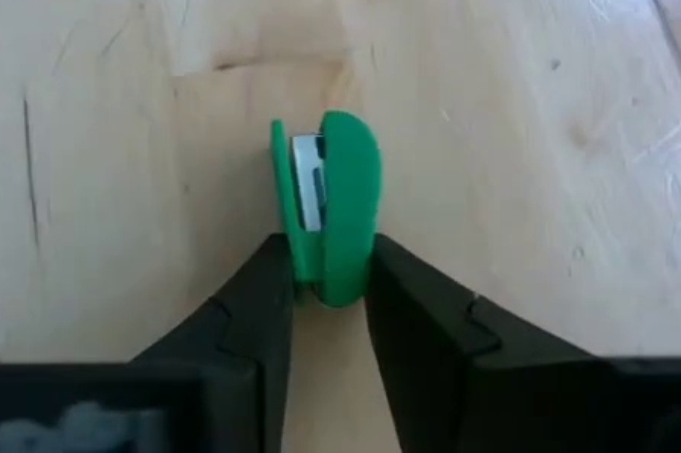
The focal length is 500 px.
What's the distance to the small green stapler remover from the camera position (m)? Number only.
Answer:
0.096
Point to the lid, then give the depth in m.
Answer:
not in frame
